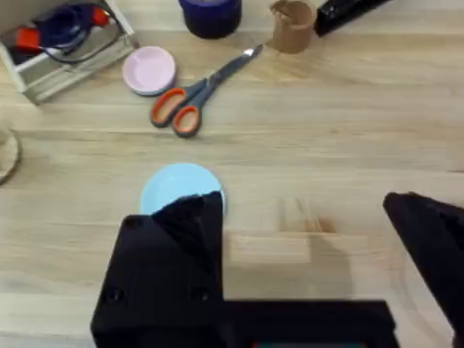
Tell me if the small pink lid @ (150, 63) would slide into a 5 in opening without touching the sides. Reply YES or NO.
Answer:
YES
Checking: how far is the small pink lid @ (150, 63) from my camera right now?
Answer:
21.7 in
